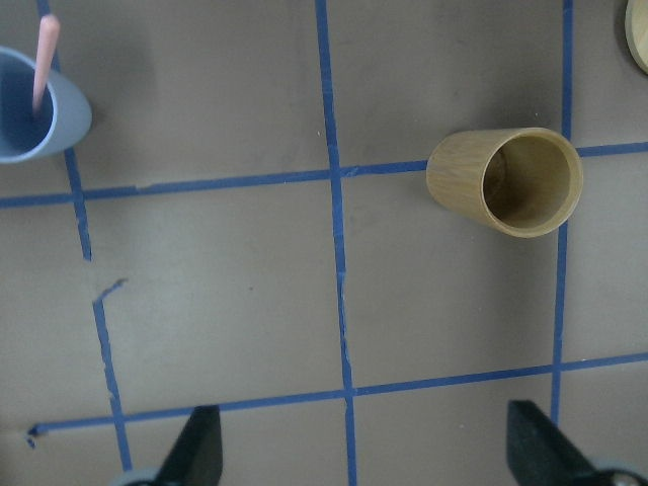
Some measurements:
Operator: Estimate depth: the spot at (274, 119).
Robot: About 444 mm.
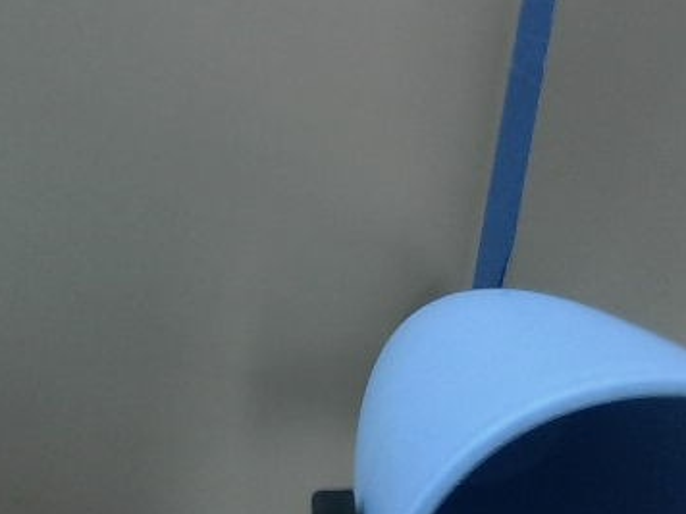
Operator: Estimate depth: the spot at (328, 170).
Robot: About 242 mm.
